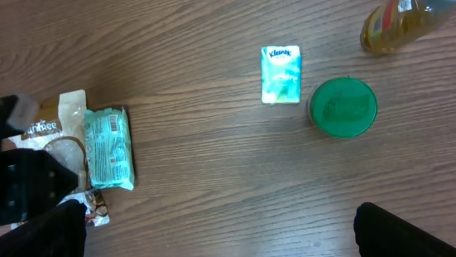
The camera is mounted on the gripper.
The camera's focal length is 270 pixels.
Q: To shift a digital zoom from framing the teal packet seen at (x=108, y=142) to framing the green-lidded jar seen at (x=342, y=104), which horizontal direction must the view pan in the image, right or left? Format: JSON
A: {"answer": "right"}
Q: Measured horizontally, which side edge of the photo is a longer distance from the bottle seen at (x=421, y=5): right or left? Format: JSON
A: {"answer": "left"}
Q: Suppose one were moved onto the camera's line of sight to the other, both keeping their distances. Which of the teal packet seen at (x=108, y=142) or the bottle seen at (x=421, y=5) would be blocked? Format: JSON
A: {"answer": "the teal packet"}
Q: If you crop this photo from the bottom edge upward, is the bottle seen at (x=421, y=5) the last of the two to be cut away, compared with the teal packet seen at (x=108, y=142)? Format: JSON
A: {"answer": "yes"}
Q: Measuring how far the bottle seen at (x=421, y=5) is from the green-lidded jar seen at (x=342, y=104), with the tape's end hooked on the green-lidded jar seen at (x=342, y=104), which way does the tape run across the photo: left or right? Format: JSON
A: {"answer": "right"}
